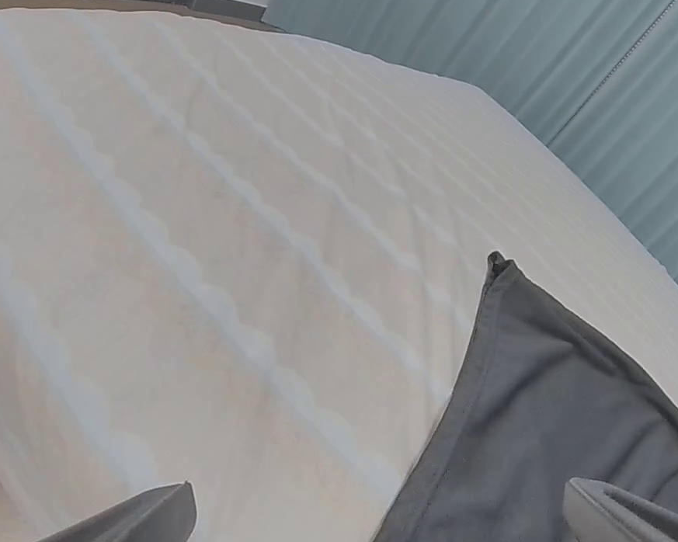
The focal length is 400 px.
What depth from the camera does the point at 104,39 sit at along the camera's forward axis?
310mm

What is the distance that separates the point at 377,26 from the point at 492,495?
6.633ft

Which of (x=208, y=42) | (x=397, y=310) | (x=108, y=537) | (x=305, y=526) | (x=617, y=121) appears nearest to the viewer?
(x=108, y=537)

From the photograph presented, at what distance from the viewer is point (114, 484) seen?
0.136 metres

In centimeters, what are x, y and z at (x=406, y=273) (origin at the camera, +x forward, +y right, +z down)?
(29.8, 5.0, 0.2)

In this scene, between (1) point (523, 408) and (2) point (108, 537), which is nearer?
(2) point (108, 537)

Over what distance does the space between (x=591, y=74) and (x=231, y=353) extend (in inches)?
67.37

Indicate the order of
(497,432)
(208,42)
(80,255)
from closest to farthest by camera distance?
1. (80,255)
2. (497,432)
3. (208,42)

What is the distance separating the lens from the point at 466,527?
6.60 inches

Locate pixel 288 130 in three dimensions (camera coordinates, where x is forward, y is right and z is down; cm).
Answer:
(36.0, -4.7, -12.8)

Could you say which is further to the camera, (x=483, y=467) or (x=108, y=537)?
(x=483, y=467)

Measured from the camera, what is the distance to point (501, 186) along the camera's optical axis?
579 millimetres

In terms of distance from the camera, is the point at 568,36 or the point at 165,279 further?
the point at 568,36

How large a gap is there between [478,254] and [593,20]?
4.991 ft

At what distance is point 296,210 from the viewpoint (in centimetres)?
28.4

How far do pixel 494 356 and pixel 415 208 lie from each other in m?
0.164

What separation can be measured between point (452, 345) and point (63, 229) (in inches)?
9.68

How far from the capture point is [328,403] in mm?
195

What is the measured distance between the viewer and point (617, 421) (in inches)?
11.87

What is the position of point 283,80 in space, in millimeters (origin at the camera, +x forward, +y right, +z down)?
(437, -65, -216)

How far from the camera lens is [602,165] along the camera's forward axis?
1.379 m

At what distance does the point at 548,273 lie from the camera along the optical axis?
44.5 cm

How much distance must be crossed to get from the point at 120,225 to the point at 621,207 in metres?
1.731
